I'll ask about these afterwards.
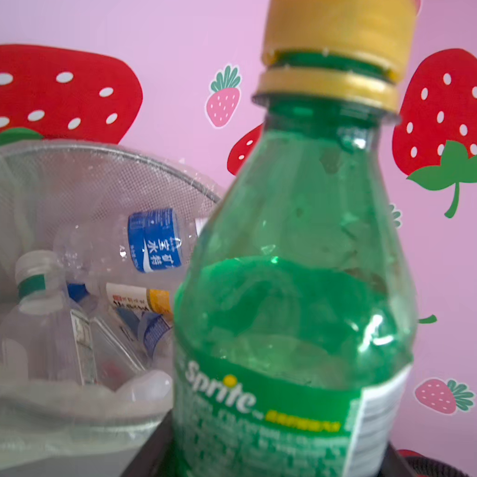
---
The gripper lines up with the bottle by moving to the left.
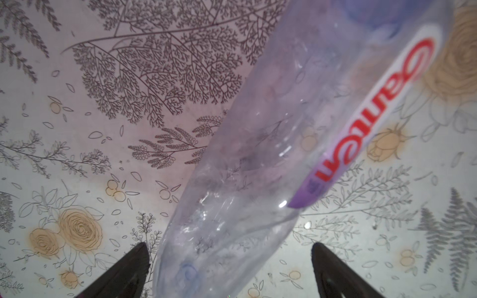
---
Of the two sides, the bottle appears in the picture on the right.
